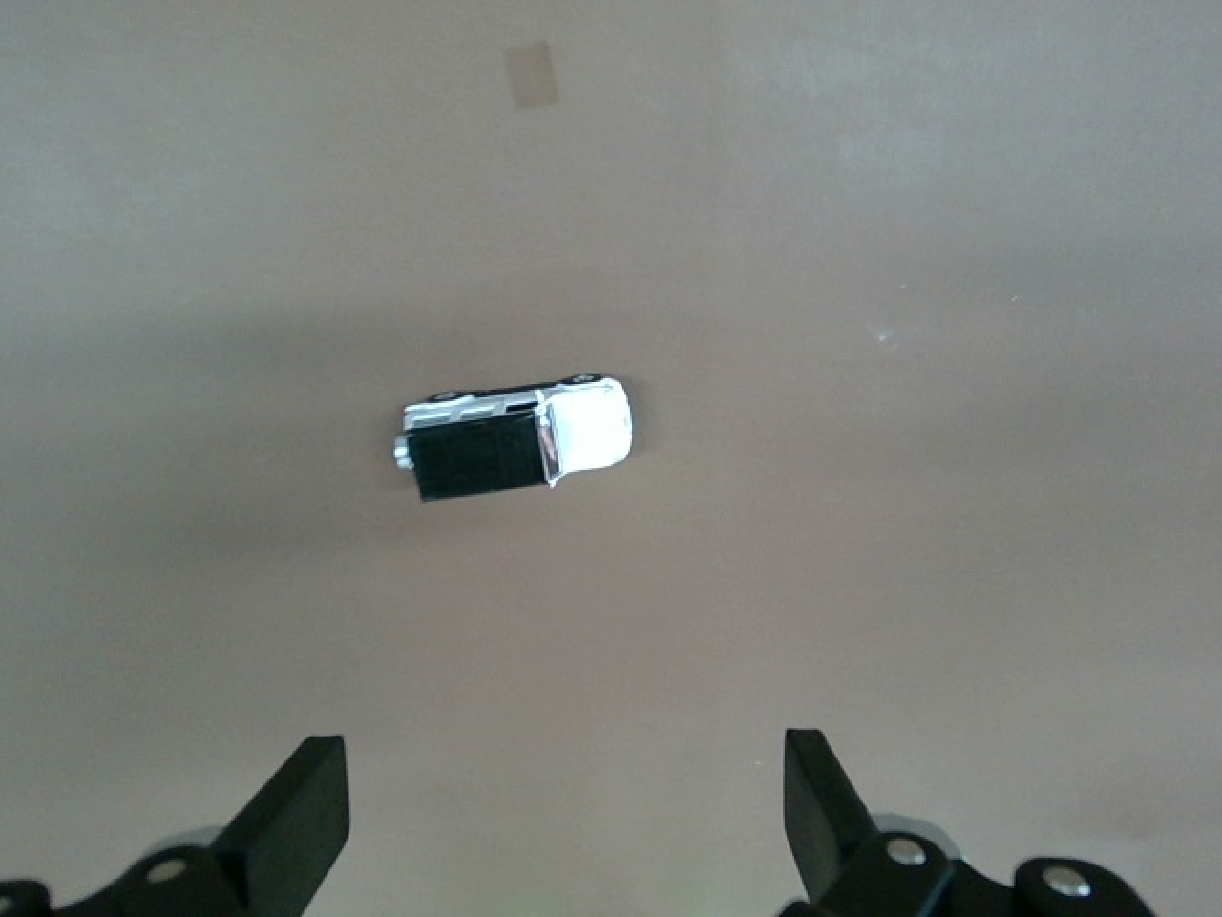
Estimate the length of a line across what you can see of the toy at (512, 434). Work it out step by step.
Physical size ≈ 5.6 cm
Endpoints: (507, 389), (520, 488)
Size in the image = sqrt((520 - 507)^2 + (488 - 389)^2) = 100 px
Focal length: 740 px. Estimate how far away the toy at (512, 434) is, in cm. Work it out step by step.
Distance from the camera = focal length * physical size / size in the image = 740 * 5.6 / 100 = 41.4 cm
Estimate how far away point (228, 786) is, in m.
0.522
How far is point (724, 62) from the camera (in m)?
0.376
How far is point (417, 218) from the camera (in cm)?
39.3
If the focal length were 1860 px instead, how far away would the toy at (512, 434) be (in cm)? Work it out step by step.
Distance from the camera = focal length * physical size / size in the image = 1860 * 5.6 / 100 = 104.2 cm
